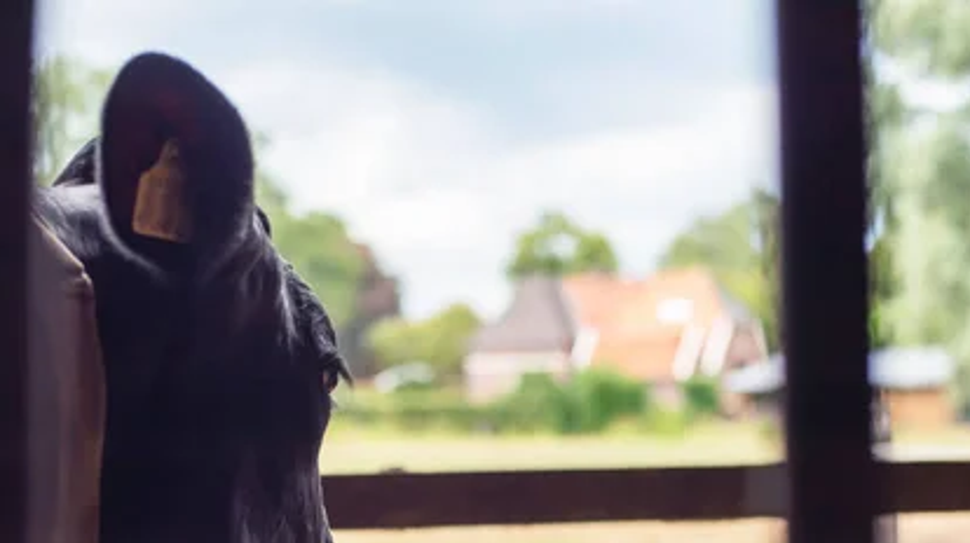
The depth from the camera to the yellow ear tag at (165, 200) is 1.6 m.
